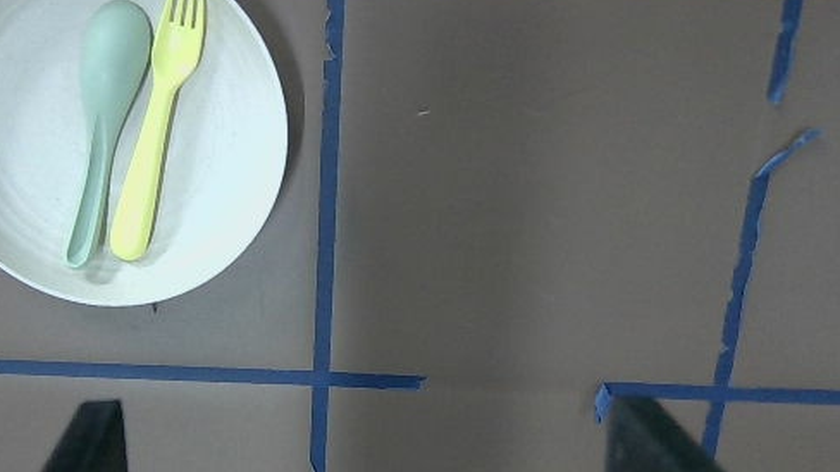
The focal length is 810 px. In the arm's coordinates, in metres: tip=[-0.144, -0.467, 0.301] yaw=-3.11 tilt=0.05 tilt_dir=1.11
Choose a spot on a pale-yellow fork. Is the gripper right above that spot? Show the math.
Pale-yellow fork: pixel (154, 131)
Going straight down, the gripper lands at: (351, 156)
Error right in the picture ≈ -0.110 m
Error up in the picture ≈ 0.017 m
Picture right, in the arm's axes = (cos(yaw), sin(yaw)) = (cos(-3.11), sin(-3.11)) = (-1.000, -0.032)
Picture up, in the arm's axes = (-sin(yaw), cos(yaw)) = (0.032, -1.000)
Move = error right · picture right + error up · picture up = -0.110 · (-1.000, -0.032) + 0.017 · (0.032, -1.000) = (0.111, -0.013) m
Goal = tip + move = (-0.144, -0.467) + (0.111, -0.013) = (-0.033, -0.480) m
Length of the move = √(0.111² + (-0.013)²) = 0.112 m
Lined up (within 0.02 m)? 0.112 ≥ 0.02, so no
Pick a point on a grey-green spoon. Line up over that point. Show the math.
Grey-green spoon: pixel (100, 105)
Going straight down, the gripper lands at: (351, 156)
Error right in the picture ≈ -0.137 m
Error up in the picture ≈ 0.032 m
Picture right, in the arm's axes = (cos(yaw), sin(yaw)) = (cos(-3.11), sin(-3.11)) = (-1.000, -0.032)
Picture up, in the arm's axes = (-sin(yaw), cos(yaw)) = (0.032, -1.000)
Move = error right · picture right + error up · picture up = -0.137 · (-1.000, -0.032) + 0.032 · (0.032, -1.000) = (0.138, -0.028) m
Goal = tip + move = (-0.144, -0.467) + (0.138, -0.028) = (-0.006, -0.495) m
Length of the move = √(0.138² + (-0.028)²) = 0.141 m
Lined up to begin with (within 0.02 m)? 0.141 ≥ 0.02, so no
